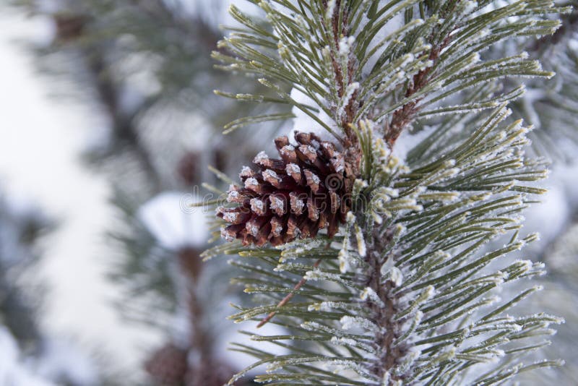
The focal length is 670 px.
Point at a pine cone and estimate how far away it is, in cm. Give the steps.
Position in the image: (289, 194)
Endpoints: (221, 233), (344, 162)
Span in the image = √((344 - 221)² + (233 - 162)²) = 142 px
Actual span ≈ 4.5 cm
Distance = focal length × actual span / span in the image = 670 × 4.5 / 142 = 21.2 cm
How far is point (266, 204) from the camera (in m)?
0.209
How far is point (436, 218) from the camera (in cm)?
21.3
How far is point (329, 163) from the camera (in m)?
0.216
